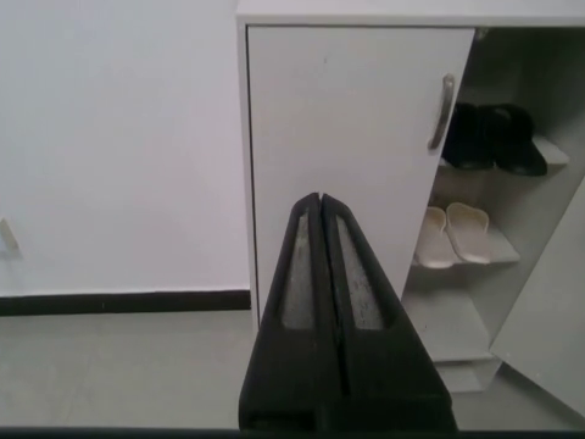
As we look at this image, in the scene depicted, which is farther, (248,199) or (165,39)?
(165,39)

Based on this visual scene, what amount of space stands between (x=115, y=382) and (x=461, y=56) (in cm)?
84.0

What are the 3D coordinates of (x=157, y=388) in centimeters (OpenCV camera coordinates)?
(-27.7, 34.6, 80.9)

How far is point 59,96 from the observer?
637 millimetres

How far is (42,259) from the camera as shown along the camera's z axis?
0.824 m

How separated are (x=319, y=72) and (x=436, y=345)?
58.5 centimetres

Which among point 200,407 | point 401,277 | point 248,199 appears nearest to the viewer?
point 248,199

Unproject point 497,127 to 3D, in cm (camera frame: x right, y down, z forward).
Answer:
(30.2, -13.5, 59.2)

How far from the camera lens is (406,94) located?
0.421 m

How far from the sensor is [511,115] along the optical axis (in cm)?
60.0

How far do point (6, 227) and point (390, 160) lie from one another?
29.31 inches

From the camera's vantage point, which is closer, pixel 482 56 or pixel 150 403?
pixel 482 56

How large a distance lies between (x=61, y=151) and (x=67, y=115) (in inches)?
2.84

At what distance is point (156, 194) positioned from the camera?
75.6cm

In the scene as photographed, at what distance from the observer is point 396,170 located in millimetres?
474

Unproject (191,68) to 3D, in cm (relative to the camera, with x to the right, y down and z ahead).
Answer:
(-15.9, -23.6, 62.9)

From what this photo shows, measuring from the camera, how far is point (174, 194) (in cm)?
75.9

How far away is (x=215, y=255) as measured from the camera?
2.808ft

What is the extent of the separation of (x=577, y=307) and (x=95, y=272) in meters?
0.889

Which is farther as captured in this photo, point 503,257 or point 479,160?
point 503,257

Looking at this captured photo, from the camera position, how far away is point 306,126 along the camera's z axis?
0.428 meters

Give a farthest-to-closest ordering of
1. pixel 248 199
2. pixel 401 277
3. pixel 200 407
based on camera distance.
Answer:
pixel 200 407 > pixel 401 277 > pixel 248 199

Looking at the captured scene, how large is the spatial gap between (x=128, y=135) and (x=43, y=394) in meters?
0.556
